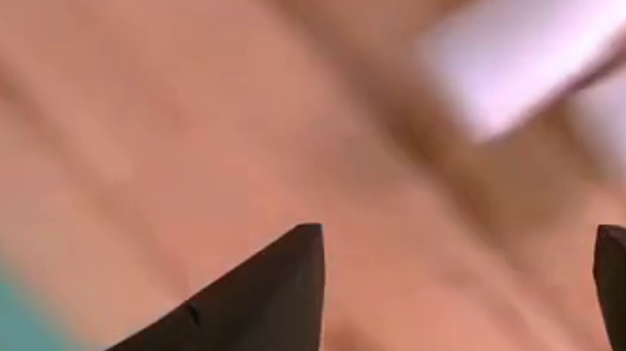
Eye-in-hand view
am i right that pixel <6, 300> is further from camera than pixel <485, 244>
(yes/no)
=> Yes.
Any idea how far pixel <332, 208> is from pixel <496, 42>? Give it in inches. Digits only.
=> 3.4
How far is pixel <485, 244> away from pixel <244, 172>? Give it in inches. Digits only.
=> 3.6
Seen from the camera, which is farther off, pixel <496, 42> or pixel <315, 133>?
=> pixel <315, 133>
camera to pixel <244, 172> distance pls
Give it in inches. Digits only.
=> 9.1
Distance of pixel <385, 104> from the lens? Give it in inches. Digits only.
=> 8.6
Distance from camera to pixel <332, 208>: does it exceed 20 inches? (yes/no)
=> No.
